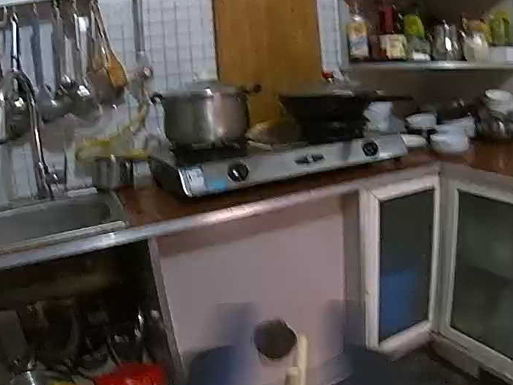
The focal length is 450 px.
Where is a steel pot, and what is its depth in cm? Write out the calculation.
Location: (206, 112)
Edges: (205, 81), (205, 147)
Apparent size = 147 - 81 = 66 px
Real size ≈ 17.6 cm
Distance from the camera = focal length × real size / apparent size = 450 × 17.6 / 66 = 120.0 cm
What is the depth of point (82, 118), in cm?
133.1
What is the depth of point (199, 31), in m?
1.499
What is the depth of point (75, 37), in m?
1.263
